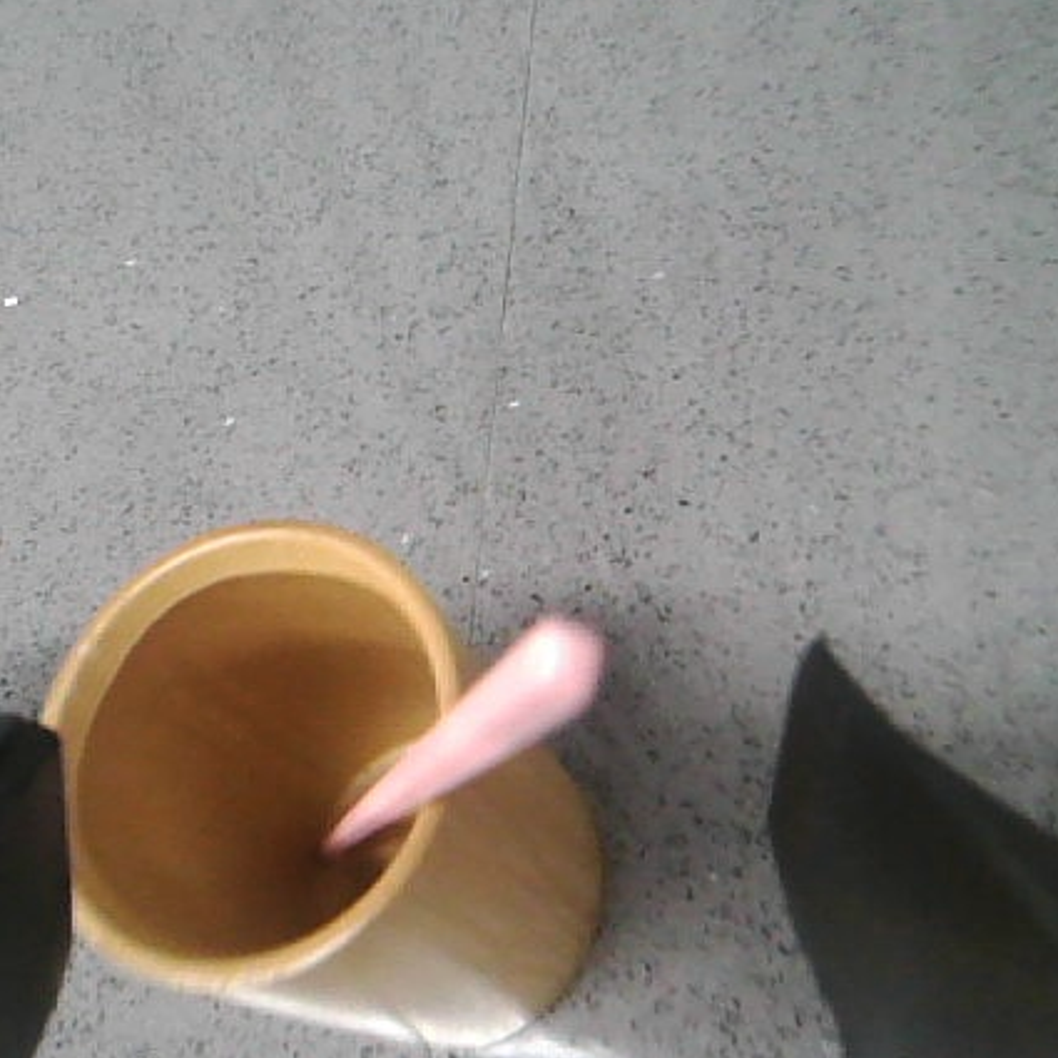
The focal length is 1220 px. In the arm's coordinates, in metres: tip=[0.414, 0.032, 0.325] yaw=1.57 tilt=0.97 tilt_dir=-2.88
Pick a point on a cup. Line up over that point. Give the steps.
Cup: pixel (250, 683)
Going straight down, the gripper lands at: (744, 1055)
Error right in the picture: about -0.081 m
Error up in the picture: about 0.065 m
Picture right, in the arm's axes = (cos(yaw), sin(yaw)) = (cos(1.57), sin(1.57)) = (0.001, 1.000)
Picture up, in the arm's axes = (-sin(yaw), cos(yaw)) = (-1.000, 0.001)
Move = error right * picture right + error up * picture up = -0.081 * (0.001, 1.000) + 0.065 * (-1.000, 0.001) = (-0.065, -0.081) m
Target = tip + move = (0.414, 0.032) + (-0.065, -0.081) = (0.349, -0.049) m
Distance to move = sqrt((-0.065)^2 + (-0.081)^2) = 0.104 m
Lined up before moving (within 0.02 m)? 0.104 >= 0.02, so no
